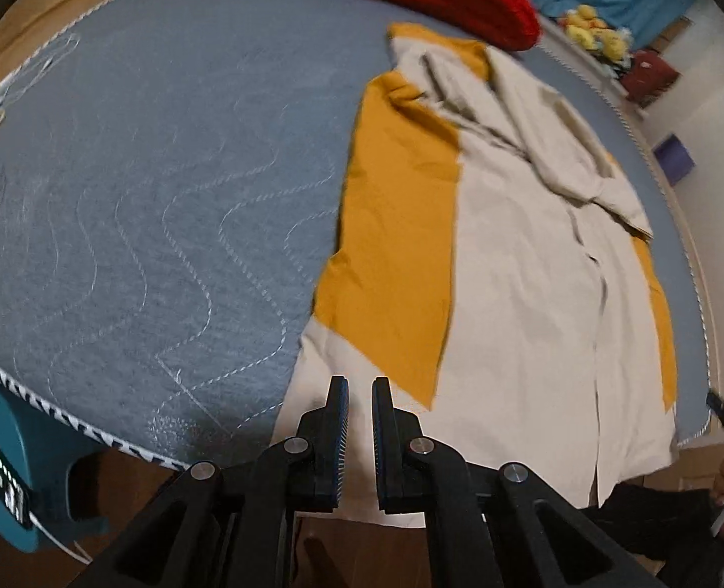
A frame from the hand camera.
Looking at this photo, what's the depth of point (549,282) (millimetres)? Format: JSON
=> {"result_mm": 276}
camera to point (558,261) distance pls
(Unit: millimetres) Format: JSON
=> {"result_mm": 289}
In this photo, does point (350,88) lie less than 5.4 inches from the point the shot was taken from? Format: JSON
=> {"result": false}
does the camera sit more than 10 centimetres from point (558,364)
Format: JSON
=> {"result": true}
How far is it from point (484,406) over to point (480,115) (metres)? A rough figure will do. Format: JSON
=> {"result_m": 0.37}
